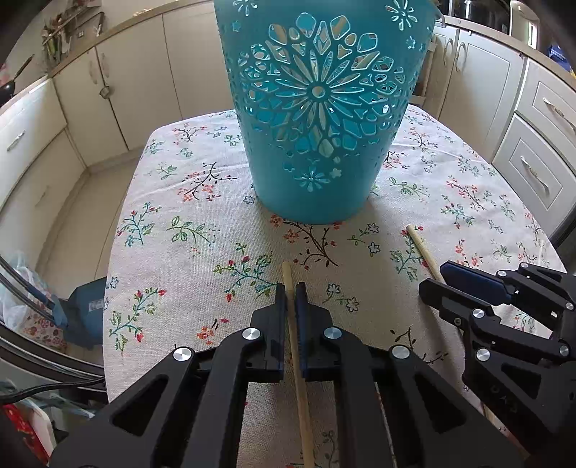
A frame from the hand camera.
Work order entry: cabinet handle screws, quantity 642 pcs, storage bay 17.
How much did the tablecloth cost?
Can't tell from the photo
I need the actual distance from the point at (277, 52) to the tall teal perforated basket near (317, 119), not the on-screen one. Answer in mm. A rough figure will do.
The distance from the point at (277, 52) to the tall teal perforated basket near (317, 119) is 37mm.
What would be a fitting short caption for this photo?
Robot grippers at a kitchen table
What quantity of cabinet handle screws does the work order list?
The work order lists 642 pcs of cabinet handle screws.
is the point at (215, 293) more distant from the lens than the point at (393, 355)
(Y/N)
Y
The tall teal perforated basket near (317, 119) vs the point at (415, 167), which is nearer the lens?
Between the point at (415, 167) and the tall teal perforated basket near (317, 119), the nearer to the camera turns out to be the tall teal perforated basket near (317, 119).
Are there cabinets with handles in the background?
Yes, there are pale cabinets with handles behind the table.
